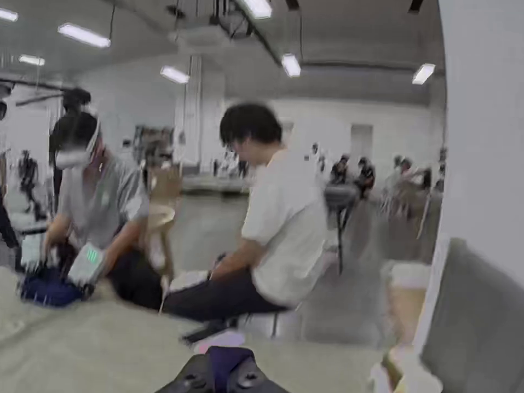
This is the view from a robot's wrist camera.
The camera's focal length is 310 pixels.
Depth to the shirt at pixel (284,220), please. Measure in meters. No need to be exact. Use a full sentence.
The distance between the lens and the shirt at pixel (284,220) is 1.03 m.
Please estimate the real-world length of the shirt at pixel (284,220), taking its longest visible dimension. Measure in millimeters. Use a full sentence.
The true length of the shirt at pixel (284,220), not its pixel size, is 547 mm.
